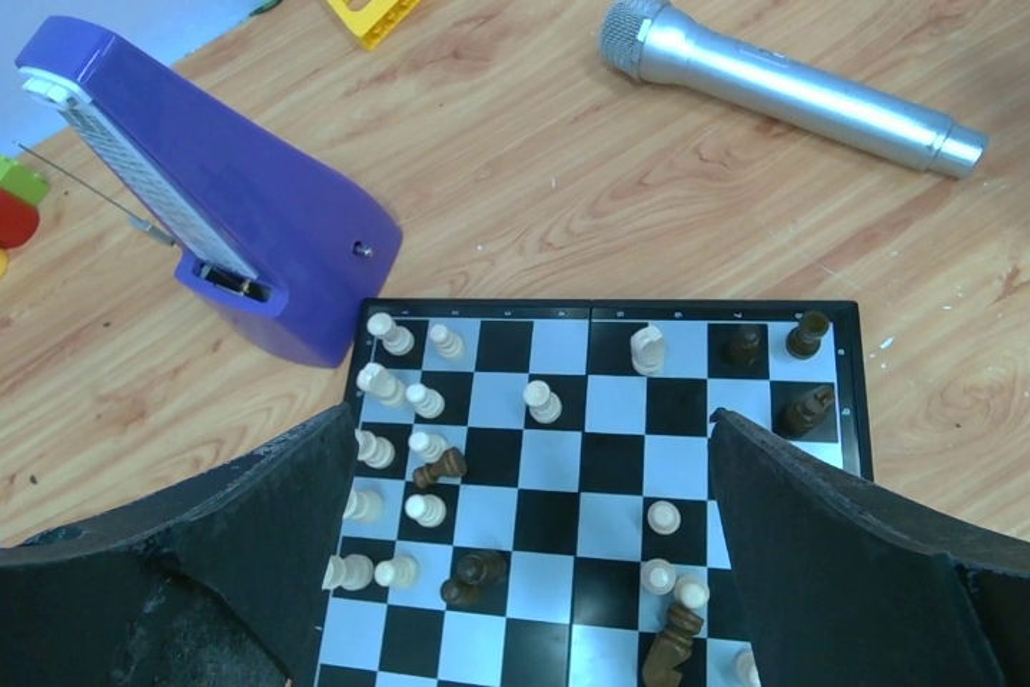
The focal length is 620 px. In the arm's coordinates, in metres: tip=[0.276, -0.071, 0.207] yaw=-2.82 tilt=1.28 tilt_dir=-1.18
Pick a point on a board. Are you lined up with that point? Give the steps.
Board: at (558, 490)
Going straight down, the gripper lands at: (609, 513)
Offset right in the image: about -0.027 m
Offset up in the image: about 0.012 m
Image right, in the arm's axes = (cos(yaw), sin(yaw)) = (cos(-2.82), sin(-2.82)) = (-0.949, -0.316)
Image up, in the arm's axes = (-sin(yaw), cos(yaw)) = (0.316, -0.949)
Move = offset right * image right + offset up * image up = -0.027 * (-0.949, -0.316) + 0.012 * (0.316, -0.949) = (0.029, -0.003) m
Goal = tip + move = (0.276, -0.071) + (0.029, -0.003) = (0.305, -0.074) m
Distance to move = sqrt(0.029^2 + (-0.003)^2) = 0.029 m
Lined up (within 0.02 m)? 0.029 >= 0.02, so no
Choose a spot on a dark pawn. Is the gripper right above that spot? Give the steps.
Dark pawn: at (806, 335)
Going straight down, the gripper lands at: (609, 513)
Offset right in the image: about 0.102 m
Offset up in the image: about 0.081 m
Image right, in the arm's axes = (cos(yaw), sin(yaw)) = (cos(-2.82), sin(-2.82)) = (-0.949, -0.316)
Image up, in the arm's axes = (-sin(yaw), cos(yaw)) = (0.316, -0.949)
Move = offset right * image right + offset up * image up = 0.102 * (-0.949, -0.316) + 0.081 * (0.316, -0.949) = (-0.071, -0.109) m
Goal = tip + move = (0.276, -0.071) + (-0.071, -0.109) = (0.205, -0.180) m
Distance to move = sqrt((-0.071)^2 + (-0.109)^2) = 0.130 m
Lined up (within 0.02 m)? 0.130 >= 0.02, so no
